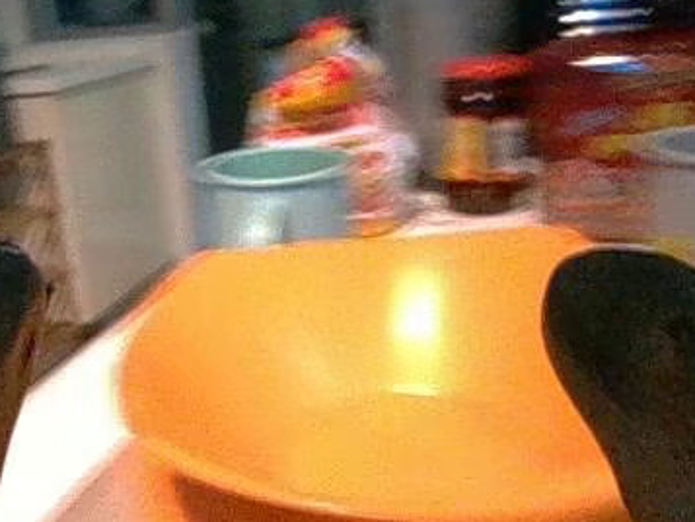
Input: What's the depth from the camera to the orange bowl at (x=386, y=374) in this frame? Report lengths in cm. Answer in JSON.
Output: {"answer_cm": 31}
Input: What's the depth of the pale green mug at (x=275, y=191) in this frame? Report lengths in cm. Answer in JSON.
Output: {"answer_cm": 39}
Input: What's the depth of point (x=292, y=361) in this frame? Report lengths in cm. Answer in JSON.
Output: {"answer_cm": 31}
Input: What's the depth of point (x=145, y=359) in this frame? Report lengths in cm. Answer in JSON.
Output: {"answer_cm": 26}
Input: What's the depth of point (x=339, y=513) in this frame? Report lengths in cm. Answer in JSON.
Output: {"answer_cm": 19}
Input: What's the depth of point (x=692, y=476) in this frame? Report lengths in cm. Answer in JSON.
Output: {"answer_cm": 8}
